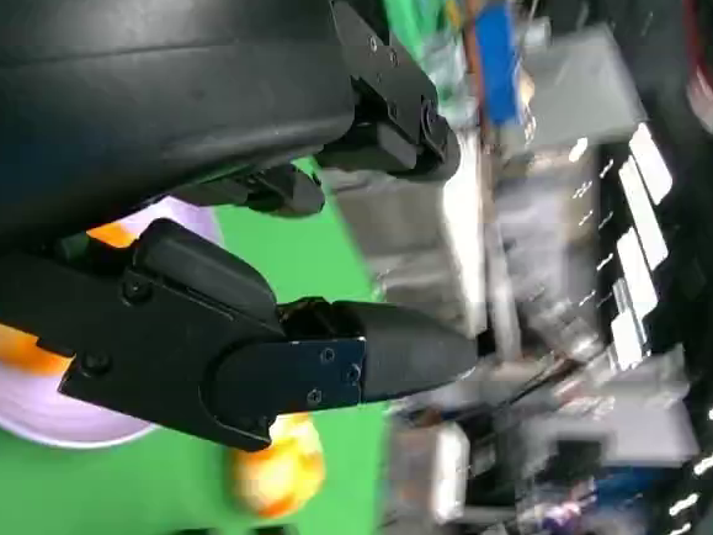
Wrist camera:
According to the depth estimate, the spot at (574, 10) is 2.17 meters from the camera.
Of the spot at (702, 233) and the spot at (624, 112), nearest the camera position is the spot at (624, 112).
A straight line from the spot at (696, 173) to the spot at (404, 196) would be 4.43 meters long.
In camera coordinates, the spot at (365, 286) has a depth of 0.72 meters.
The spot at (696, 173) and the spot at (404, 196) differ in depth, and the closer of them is the spot at (404, 196).
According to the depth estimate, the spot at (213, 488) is 0.36 meters from the camera.
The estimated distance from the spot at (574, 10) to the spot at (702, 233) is 3.37 meters.
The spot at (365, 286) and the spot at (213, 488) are 0.41 meters apart.
